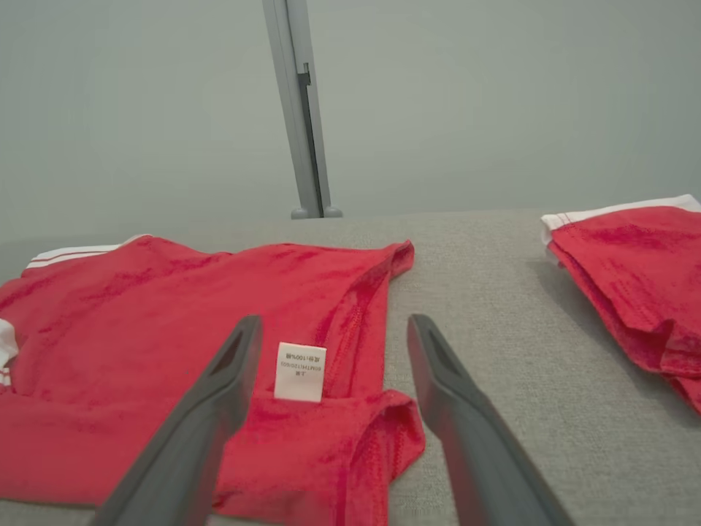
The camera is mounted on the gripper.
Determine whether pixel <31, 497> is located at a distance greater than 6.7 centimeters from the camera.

Yes.

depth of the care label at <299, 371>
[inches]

7.3 inches.

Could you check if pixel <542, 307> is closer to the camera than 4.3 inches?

No.

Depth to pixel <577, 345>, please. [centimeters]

23.7 centimeters.

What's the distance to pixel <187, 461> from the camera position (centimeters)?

5.8 centimeters.

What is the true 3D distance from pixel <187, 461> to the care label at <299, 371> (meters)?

0.130 meters.

